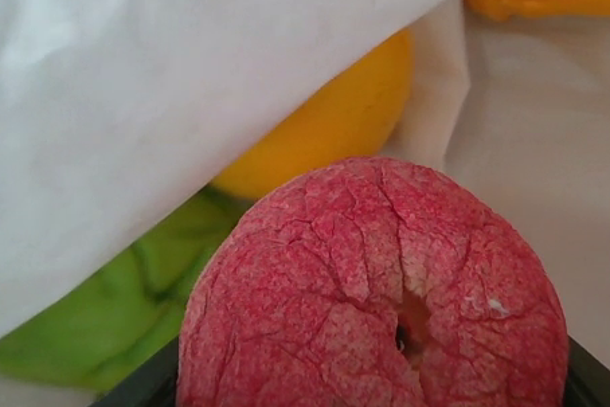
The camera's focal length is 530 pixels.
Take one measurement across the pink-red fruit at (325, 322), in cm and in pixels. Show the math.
Physical size ≈ 5.5 cm
Edge pixels: (184, 322), (564, 322)
Size in the image = 564 - 184 = 380 px
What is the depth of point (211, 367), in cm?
6.9
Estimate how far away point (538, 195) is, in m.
0.173
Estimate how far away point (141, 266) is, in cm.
12.7
